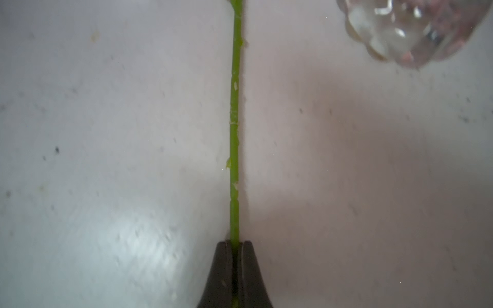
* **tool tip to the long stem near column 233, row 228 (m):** 0.012
